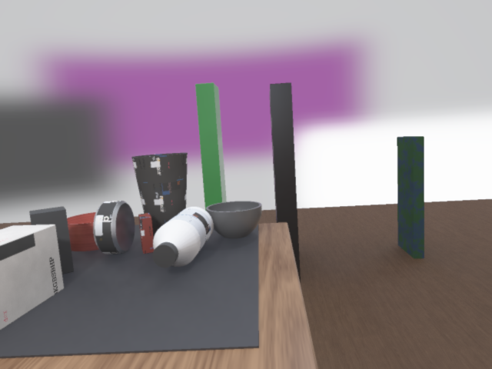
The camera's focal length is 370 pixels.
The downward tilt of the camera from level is 7 degrees.
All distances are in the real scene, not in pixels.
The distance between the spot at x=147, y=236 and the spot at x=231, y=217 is 137 millimeters.
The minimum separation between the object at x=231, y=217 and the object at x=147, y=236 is 96 millimeters.
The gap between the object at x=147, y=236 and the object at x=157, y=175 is 14 millimeters.
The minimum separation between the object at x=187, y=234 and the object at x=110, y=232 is 71 millimeters.
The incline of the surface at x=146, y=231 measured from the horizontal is 90 degrees.
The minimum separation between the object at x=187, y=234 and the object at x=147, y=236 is 26 millimeters.
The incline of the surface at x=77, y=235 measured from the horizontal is 88 degrees.
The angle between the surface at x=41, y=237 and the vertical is 0 degrees.
